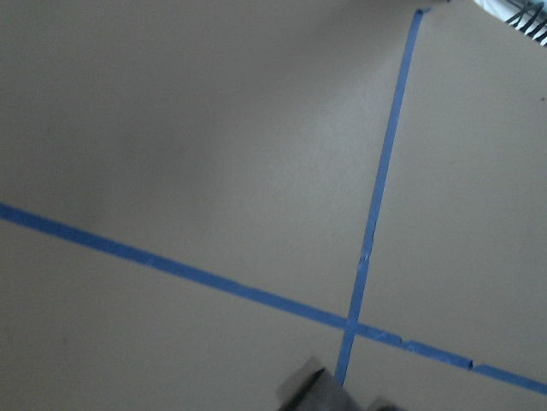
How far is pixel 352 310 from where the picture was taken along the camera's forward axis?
12.94 inches

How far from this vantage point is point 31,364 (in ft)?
0.817

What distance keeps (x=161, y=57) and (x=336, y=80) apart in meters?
0.158

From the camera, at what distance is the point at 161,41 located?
0.323 meters

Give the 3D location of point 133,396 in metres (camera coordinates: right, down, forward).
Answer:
(-0.093, 0.126, 0.264)

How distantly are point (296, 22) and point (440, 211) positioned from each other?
22.5 centimetres

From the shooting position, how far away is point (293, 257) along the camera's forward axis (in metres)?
0.321

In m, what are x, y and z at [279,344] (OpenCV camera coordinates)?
(0.004, 0.104, 0.303)

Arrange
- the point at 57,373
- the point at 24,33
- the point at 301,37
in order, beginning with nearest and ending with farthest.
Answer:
the point at 57,373, the point at 24,33, the point at 301,37

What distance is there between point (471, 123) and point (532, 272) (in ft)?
0.539

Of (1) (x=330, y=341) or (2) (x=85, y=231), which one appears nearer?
(2) (x=85, y=231)

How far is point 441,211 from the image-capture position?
0.381 metres

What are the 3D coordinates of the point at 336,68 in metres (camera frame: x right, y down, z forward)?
(0.059, -0.132, 0.376)

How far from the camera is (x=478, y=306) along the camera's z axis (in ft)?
1.213

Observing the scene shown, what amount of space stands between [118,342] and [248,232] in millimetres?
119

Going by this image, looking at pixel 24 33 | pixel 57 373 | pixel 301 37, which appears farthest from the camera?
pixel 301 37

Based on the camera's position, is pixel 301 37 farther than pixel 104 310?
Yes

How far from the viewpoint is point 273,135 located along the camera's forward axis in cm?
33.8

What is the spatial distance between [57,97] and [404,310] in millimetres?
324

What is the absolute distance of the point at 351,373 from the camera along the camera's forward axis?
1.042ft

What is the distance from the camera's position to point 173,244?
292 millimetres

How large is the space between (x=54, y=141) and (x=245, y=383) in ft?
0.723
